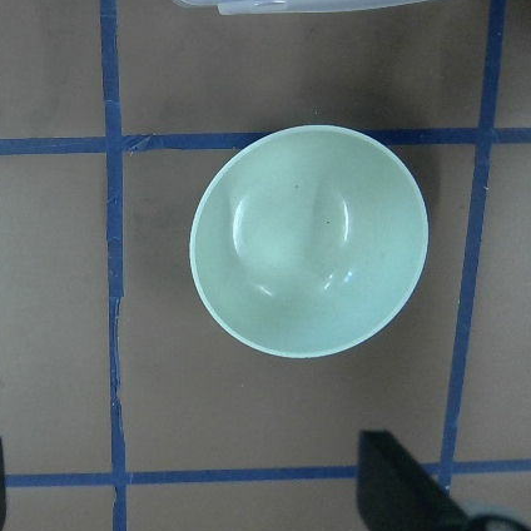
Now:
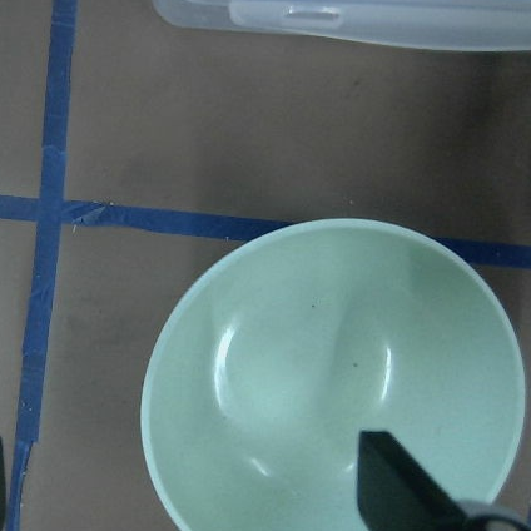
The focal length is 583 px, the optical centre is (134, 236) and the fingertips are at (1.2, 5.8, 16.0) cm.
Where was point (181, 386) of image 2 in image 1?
[213, 246]
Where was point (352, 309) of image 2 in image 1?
[321, 186]
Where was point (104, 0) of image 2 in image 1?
out of view
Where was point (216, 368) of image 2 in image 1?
[234, 234]
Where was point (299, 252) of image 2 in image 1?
[281, 151]
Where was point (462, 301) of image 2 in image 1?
[385, 171]
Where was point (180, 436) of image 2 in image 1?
[217, 276]
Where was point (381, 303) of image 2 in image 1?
[340, 180]
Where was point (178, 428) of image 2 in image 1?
[214, 271]
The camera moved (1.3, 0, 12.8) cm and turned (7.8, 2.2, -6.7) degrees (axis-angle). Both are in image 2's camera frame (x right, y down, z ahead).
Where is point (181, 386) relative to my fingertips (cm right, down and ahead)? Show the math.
In image 1: (213, 246)
Lens distortion: small
Without the rotation = (213, 246) rotated by (-7.8, -2.2, 6.7) degrees = (185, 334)
Shift in y = 334 − 386 = -52 px
Pixels from centre = 334 − 236 = 98 px
Depth = (focal length × move down − pixels from centre × move ahead) / shift = (583 × 0 − 98 × 12.8) / (-52) = (0 − 1254.4) / (-52) = -1254.4 / (-52) = 24.1 cm
Right of the camera = (x − centre x) × depth / focal length = (181 − 134) × 24.1 / 583 = 1.9 cm
Down from the camera = (y − centre y) × depth / focal length = (386 − 236) × 24.1 / 583 = 6.2 cm
From the fingertips = (right, down, depth) − fingertips = (1.9, 6.2, 24.1) − (1.2, 5.8, 16.0) = (0.7, 0.4, 8.1) cm
Would the fingertips close on that exact spot? no
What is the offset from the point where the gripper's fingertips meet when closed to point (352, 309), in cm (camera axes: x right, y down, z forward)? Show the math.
In image 1: (321, 186)
Lens distortion: small
Without the rotation = (321, 186) rotated by (-7.8, -2.2, 6.7) degrees = (297, 286)
Shift in x = 297 − 352 = -55 px
Pixels from centre = 297 − 134 = 163 px
Depth = (focal length × move right − pixels from centre × move ahead) / shift = (583 × 1.3 − 163 × 12.8) / (-55) = (757.9 − 2086.4) / (-55) = -1328.5 / (-55) = 24.2 cm
Right of the camera = (x − centre x) × depth / focal length = (352 − 134) × 24.2 / 583 = 9.0 cm
Down from the camera = (y − centre y) × depth / focal length = (309 − 236) × 24.2 / 583 = 3.0 cm
From the fingertips = (right, down, depth) − fingertips = (9.0, 3.0, 24.2) − (1.2, 5.8, 16.0) = (7.8, -2.8, 8.2) cm
Would the fingertips close on that exact spot? no
